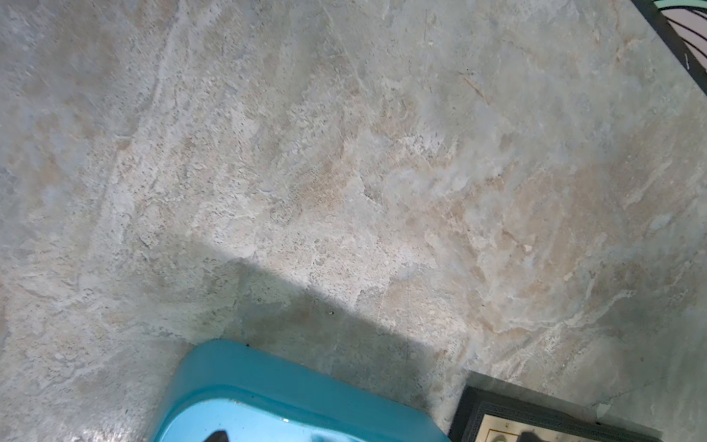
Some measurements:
distance camera the spot at pixel (634,93)
Answer in a sentence.
Answer: The spot at pixel (634,93) sits 29.5 cm from the camera.
distance camera the spot at pixel (47,385)
Answer in a sentence.
Answer: The spot at pixel (47,385) sits 16.8 cm from the camera.
distance camera the spot at pixel (348,339)
Answer in a sentence.
Answer: The spot at pixel (348,339) sits 21.8 cm from the camera.
distance camera the spot at pixel (498,23)
Answer in a sentence.
Answer: The spot at pixel (498,23) sits 24.4 cm from the camera.
distance camera the spot at pixel (105,274)
Answer in a sentence.
Answer: The spot at pixel (105,274) sits 17.5 cm from the camera.
distance camera the spot at pixel (293,283)
Answer in a sentence.
Answer: The spot at pixel (293,283) sits 20.5 cm from the camera.
